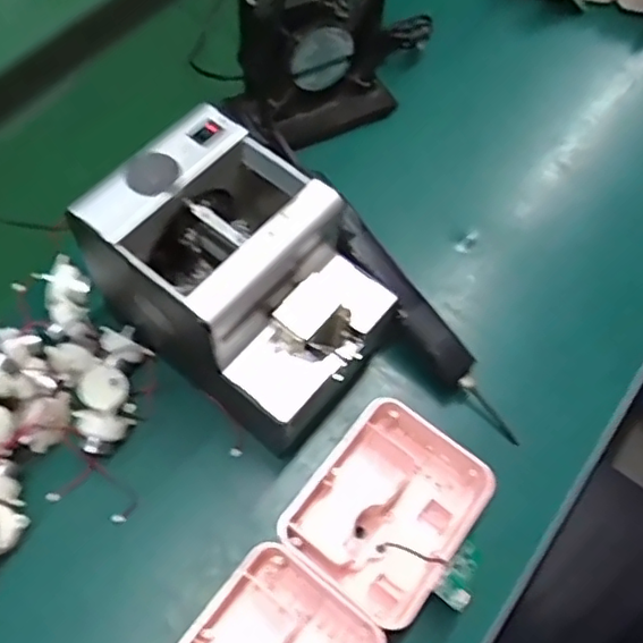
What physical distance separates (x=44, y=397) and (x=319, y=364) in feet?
0.65

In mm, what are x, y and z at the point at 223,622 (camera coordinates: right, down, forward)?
(-64, 197, 429)

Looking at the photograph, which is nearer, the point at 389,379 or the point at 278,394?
the point at 278,394

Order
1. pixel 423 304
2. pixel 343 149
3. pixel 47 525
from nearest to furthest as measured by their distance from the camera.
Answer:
pixel 47 525
pixel 423 304
pixel 343 149

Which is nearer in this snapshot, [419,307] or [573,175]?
[419,307]

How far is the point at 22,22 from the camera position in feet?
2.85

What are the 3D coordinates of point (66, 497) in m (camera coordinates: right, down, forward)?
(-0.178, 0.123, 0.454)

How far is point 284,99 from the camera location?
1.903 feet

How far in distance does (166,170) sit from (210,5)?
0.45 m

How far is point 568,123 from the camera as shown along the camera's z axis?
2.219ft

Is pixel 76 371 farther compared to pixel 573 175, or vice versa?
pixel 573 175

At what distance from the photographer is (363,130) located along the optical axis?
62.8 centimetres

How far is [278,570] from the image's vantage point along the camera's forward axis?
444 mm

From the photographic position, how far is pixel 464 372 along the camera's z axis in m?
0.49

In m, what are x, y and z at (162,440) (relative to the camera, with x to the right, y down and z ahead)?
(-0.116, 0.087, 0.474)

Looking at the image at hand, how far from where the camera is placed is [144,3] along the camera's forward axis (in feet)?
2.53

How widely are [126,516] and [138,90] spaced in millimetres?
578

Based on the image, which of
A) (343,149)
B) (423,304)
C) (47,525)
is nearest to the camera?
(47,525)

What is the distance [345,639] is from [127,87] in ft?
2.28

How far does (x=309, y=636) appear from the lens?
0.43 meters

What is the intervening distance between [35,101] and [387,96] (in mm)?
475

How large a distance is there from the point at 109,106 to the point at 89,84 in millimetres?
35

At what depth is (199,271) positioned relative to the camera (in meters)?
0.49
